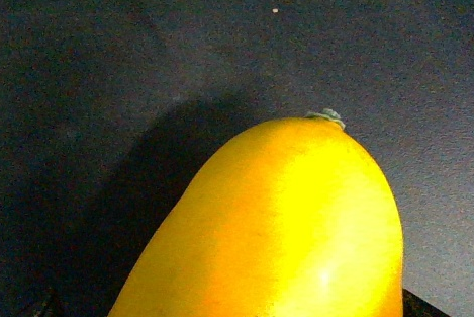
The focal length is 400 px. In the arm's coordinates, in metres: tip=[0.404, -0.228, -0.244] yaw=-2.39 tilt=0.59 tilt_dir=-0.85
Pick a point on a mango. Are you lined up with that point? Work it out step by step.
Mango: at (266, 304)
Spot straight below the gripper: (216, 297)
Gap right in the picture ≈ 0.005 m
Gap up in the picture ≈ 0.004 m
Picture right, in the arm's axes = (cos(yaw), sin(yaw)) = (cos(-2.39), sin(-2.39)) = (-0.731, -0.683)
Picture up, in the arm's axes = (-sin(yaw), cos(yaw)) = (0.683, -0.731)
Move = gap right × picture right + gap up × picture up = 0.005 × (-0.731, -0.683) + 0.004 × (0.683, -0.731) = (-0.001, -0.006) m
Target = tip + move = (0.404, -0.228) + (-0.001, -0.006) = (0.403, -0.234) m
Distance to move = √((-0.001)² + (-0.006)²) = 0.006 m
Lined up (within 0.02 m)? 0.006 < 0.02, so yes
